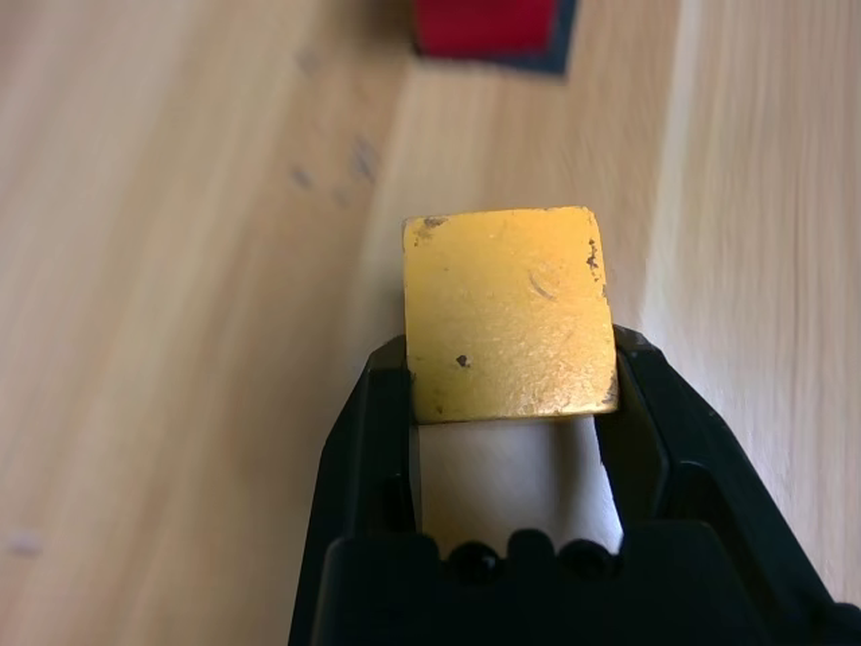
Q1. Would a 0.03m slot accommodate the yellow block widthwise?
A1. No

